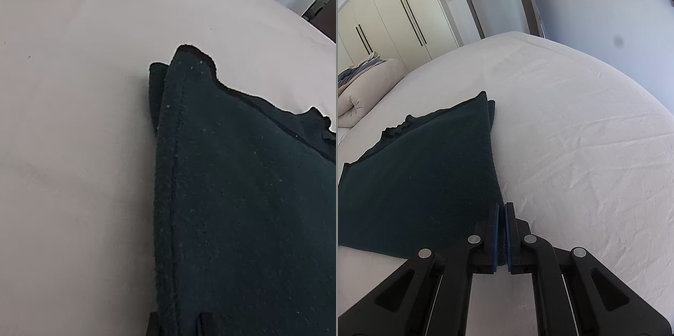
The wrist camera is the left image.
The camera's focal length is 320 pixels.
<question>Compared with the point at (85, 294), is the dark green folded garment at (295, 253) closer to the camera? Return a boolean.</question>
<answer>false</answer>
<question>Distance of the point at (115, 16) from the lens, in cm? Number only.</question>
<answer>30.3</answer>
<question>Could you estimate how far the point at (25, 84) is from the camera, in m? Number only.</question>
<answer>0.175</answer>
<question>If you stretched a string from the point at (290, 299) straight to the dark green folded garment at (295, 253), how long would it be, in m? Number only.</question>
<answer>0.026</answer>
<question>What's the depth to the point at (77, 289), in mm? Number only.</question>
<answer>110</answer>
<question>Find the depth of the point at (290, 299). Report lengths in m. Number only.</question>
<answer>0.136</answer>
